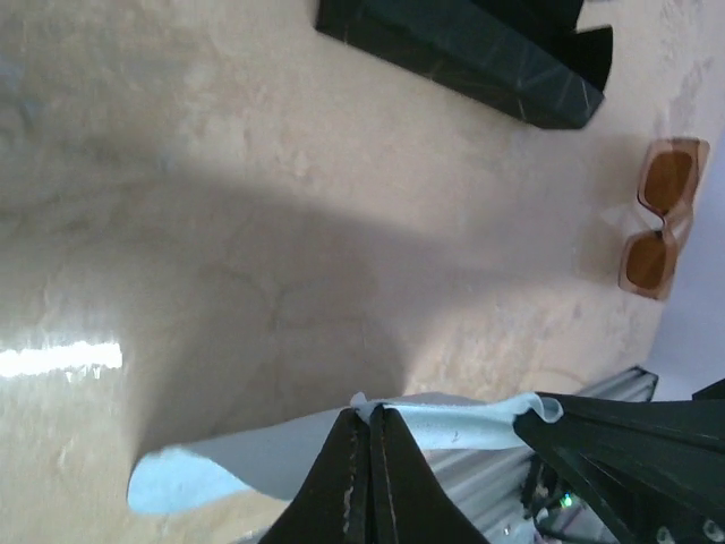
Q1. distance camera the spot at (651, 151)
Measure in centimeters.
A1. 39 cm

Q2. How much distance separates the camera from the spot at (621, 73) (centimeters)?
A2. 31 cm

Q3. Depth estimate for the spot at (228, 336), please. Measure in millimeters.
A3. 154 mm

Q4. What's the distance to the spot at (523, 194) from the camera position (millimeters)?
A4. 265 mm

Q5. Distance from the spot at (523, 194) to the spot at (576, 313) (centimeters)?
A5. 17 cm

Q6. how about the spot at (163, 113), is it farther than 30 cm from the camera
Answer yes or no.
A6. no

